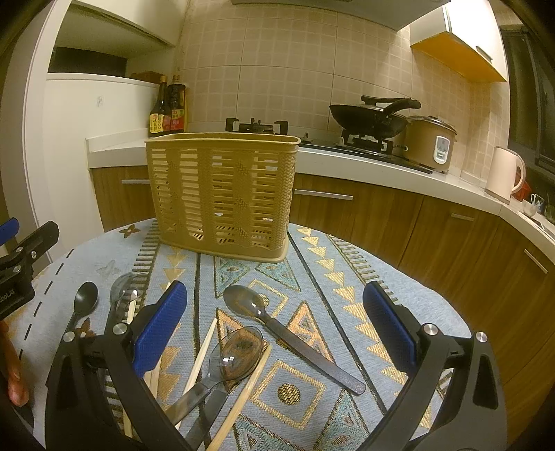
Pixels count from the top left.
Q1. What's the depth of the basket in this frame? Answer "n/a" if you can't see it.
A1. 222mm

Q2. At what distance from the camera does the surface at <229, 389> appear?
A2. 123mm

